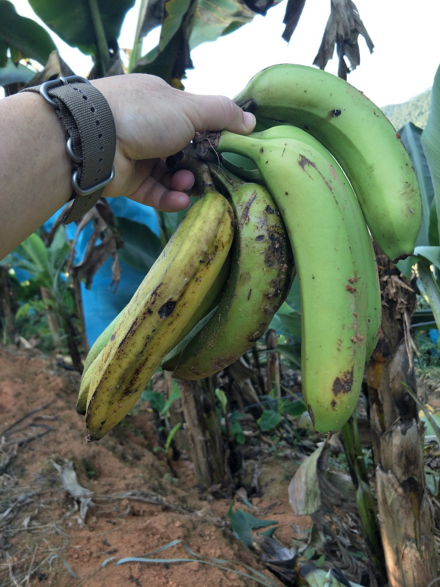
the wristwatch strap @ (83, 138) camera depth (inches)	12.7
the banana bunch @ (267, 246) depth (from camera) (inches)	12.3
